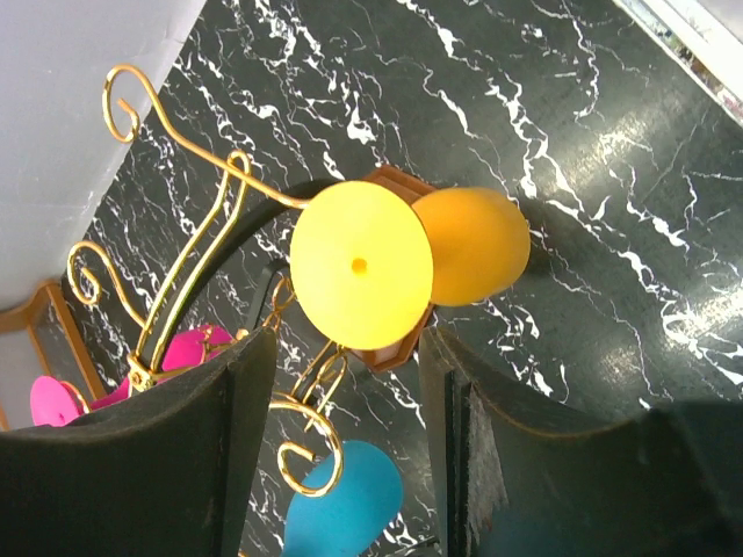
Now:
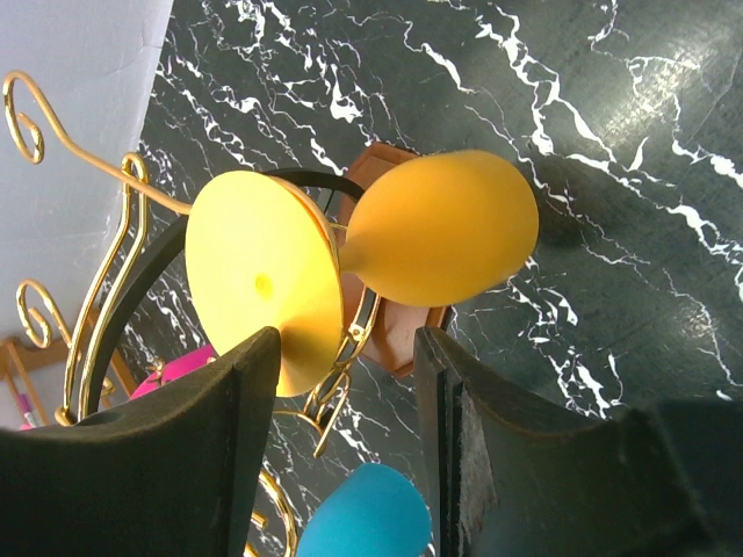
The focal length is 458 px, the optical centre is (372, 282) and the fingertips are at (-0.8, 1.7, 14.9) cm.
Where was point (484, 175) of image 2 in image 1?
[500, 210]
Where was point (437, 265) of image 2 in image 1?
[463, 273]
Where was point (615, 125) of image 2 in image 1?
[587, 183]
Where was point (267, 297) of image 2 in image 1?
[361, 277]
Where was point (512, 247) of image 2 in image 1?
[509, 269]
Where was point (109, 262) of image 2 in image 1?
[202, 234]
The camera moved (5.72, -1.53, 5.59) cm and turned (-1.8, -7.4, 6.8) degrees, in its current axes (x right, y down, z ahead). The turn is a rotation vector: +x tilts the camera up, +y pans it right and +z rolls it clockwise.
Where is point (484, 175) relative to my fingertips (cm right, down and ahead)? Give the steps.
Same point in image 1: (500, 210)
Lens distortion: small
Corrected for the turn = (500, 210) rotated by (1.8, 7.4, -6.8) degrees = (556, 173)
Parallax in x = 556 − 484 = 72 px
Pixels from centre = 556 − 372 = 184 px
Depth = (focal length × move right − pixels from centre × move ahead) ÷ parallax = (458 × 5.72 − 184 × 5.59) ÷ 72 = (2619.76 − 1028.56) ÷ 72 = 1591.2 ÷ 72 = 22.1 cm
Right of the camera = (x − centre x) × depth ÷ focal length = (484 − 372) × 22.1 ÷ 458 = 5.4 cm
Down from the camera = (y − centre y) × depth ÷ focal length = (175 − 282) × 22.1 ÷ 458 = -5.2 cm
From the fingertips = (right, down, depth) − fingertips = (5.4, -5.2, 22.1) − (-0.8, 1.7, 14.9) = (6.2, -6.9, 7.2) cm
Is that point where the fingertips would close? no
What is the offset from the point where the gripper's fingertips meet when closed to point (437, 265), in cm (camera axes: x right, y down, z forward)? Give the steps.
Same point in image 1: (463, 273)
Lens distortion: small
Corrected for the turn = (463, 273) rotated by (1.8, 7.4, -6.8) degrees = (524, 243)
Parallax in x = 524 − 437 = 87 px
Pixels from centre = 524 − 372 = 152 px
Depth = (focal length × move right − pixels from centre × move ahead) ÷ parallax = (458 × 5.72 − 152 × 5.59) ÷ 87 = (2619.76 − 849.68) ÷ 87 = 1770.08 ÷ 87 = 20.3 cm
Right of the camera = (x − centre x) × depth ÷ focal length = (437 − 372) × 20.3 ÷ 458 = 2.9 cm
Down from the camera = (y − centre y) × depth ÷ focal length = (265 − 282) × 20.3 ÷ 458 = -0.8 cm
From the fingertips = (right, down, depth) − fingertips = (2.9, -0.8, 20.3) − (-0.8, 1.7, 14.9) = (3.7, -2.5, 5.4) cm
Is that point where the fingertips would close? no
